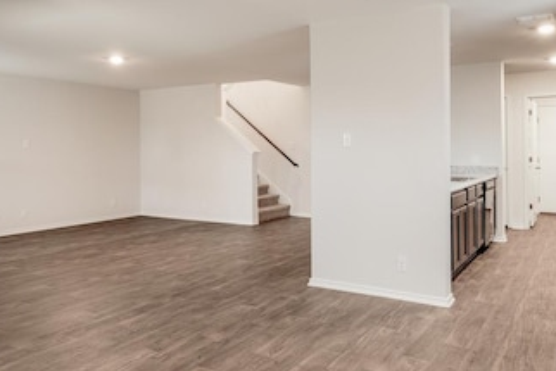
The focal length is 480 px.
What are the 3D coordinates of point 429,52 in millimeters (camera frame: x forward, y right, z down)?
(3993, 1315, -1156)

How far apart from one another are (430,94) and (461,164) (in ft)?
11.1

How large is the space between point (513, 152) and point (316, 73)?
451cm

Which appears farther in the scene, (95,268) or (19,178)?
(19,178)

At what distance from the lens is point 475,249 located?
5.43 m

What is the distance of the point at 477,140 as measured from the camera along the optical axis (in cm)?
682

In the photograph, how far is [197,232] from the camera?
312 inches

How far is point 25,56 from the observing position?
6.26m

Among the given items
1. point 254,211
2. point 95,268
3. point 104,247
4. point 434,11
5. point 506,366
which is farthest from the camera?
point 254,211

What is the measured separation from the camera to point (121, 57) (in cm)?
635

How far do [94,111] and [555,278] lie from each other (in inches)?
309

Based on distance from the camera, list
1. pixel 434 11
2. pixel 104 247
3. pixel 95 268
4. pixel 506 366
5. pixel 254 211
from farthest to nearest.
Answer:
pixel 254 211 → pixel 104 247 → pixel 95 268 → pixel 434 11 → pixel 506 366

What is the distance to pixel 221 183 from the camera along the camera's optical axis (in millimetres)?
8785

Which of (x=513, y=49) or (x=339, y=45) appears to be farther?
(x=513, y=49)

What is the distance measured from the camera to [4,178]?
7.76 metres

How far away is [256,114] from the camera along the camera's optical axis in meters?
10.0

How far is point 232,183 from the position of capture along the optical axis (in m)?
8.65

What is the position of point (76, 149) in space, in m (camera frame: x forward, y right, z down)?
(8.73, -3.54, -0.67)

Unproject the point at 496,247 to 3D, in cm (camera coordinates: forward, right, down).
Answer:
(620, 291, 81)

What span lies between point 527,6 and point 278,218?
6.10m

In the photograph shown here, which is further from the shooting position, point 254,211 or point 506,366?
point 254,211

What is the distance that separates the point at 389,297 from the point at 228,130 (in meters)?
5.17

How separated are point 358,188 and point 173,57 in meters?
3.36
